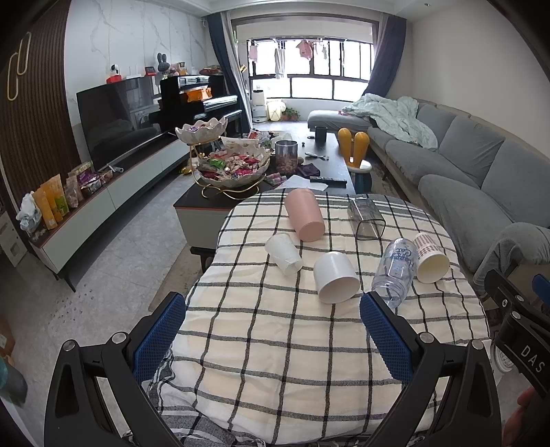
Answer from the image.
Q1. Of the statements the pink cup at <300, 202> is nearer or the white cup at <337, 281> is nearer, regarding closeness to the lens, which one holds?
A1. The white cup is nearer

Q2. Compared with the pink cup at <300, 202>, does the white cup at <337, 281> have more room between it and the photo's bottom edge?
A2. No

